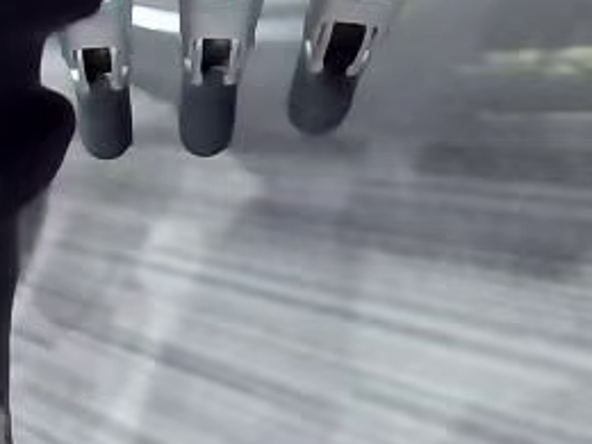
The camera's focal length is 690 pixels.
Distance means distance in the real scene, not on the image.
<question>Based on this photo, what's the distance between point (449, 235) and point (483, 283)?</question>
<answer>2.1 inches</answer>
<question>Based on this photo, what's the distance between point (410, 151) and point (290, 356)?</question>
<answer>9.0 inches</answer>
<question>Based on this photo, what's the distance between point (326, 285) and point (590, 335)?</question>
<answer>9.0 inches</answer>
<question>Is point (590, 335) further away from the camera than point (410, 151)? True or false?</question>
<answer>False</answer>
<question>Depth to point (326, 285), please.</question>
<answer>27.9 inches</answer>
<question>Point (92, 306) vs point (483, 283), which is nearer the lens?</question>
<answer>Point (483, 283)</answer>
